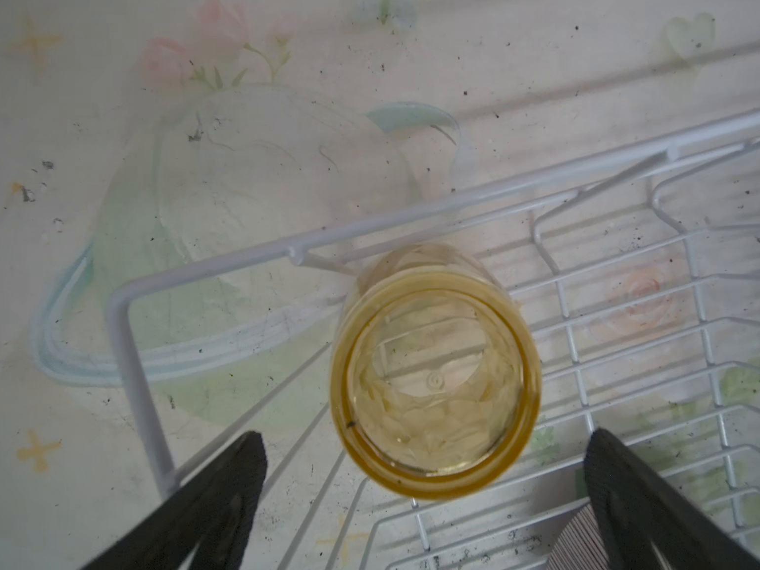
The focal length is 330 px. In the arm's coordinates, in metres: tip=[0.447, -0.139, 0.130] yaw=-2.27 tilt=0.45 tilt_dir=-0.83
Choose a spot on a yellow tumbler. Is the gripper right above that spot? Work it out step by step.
Yellow tumbler: pixel (435, 383)
Going straight down, the gripper lands at: (423, 448)
Offset right in the picture ≈ 0.014 m
Offset up in the picture ≈ -0.023 m, after correcting for the viewing angle (in raw pixels, the point is above the landing spot)
Picture right, in the arm's axes = (cos(yaw), sin(yaw)) = (cos(-2.27), sin(-2.27)) = (-0.644, -0.765)
Picture up, in the arm's axes = (-sin(yaw), cos(yaw)) = (0.765, -0.644)
Move = offset right × picture right + offset up × picture up = 0.014 × (-0.644, -0.765) + (-0.023) × (0.765, -0.644) = (-0.027, 0.004) m
Target = tip + move = (0.447, -0.139) + (-0.027, 0.004) = (0.420, -0.135) m
Distance to move = √((-0.027)² + 0.004²) = 0.027 m
Lined up (within 0.02 m)? 0.027 ≥ 0.02, so no
